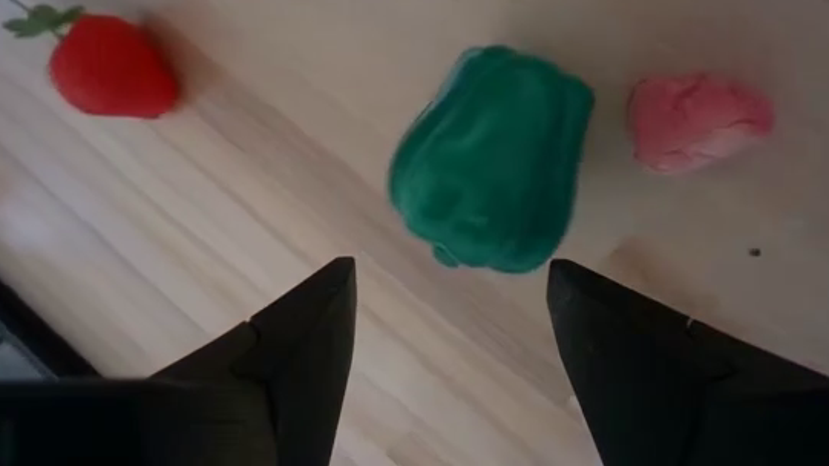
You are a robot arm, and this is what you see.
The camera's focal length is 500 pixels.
The gap from the gripper tips to the green pepper is around 1 inch.
The gap from the gripper tips to the red strawberry is around 6 inches.
